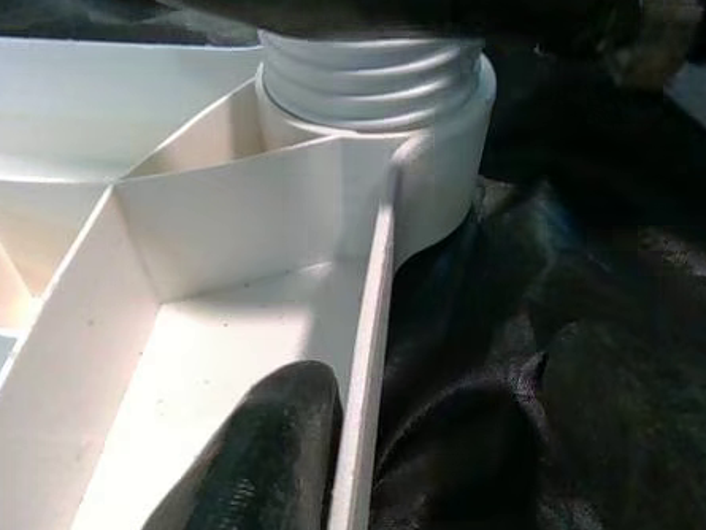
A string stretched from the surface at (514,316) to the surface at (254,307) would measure six centimetres.
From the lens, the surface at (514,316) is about fourteen centimetres away.
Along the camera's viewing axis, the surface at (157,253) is fifteen centimetres out.
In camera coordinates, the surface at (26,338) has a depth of eleven centimetres.
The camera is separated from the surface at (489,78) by fourteen centimetres.
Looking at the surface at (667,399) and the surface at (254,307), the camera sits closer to the surface at (667,399).
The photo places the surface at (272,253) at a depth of fifteen centimetres.
